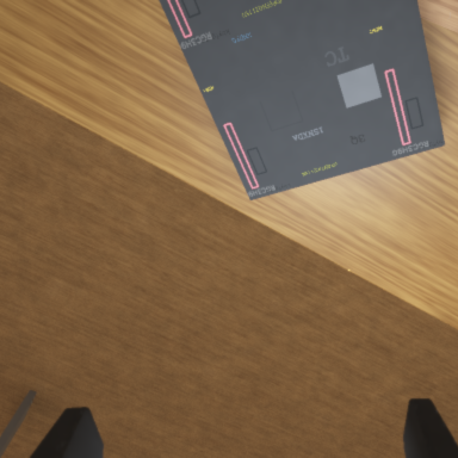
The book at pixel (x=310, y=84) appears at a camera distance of 32 cm.
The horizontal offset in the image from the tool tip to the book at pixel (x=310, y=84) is 3 cm right.
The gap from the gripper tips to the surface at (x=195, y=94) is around 30 cm.
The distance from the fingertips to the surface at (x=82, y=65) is 33 cm.
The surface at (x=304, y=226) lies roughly 32 cm from the fingertips.
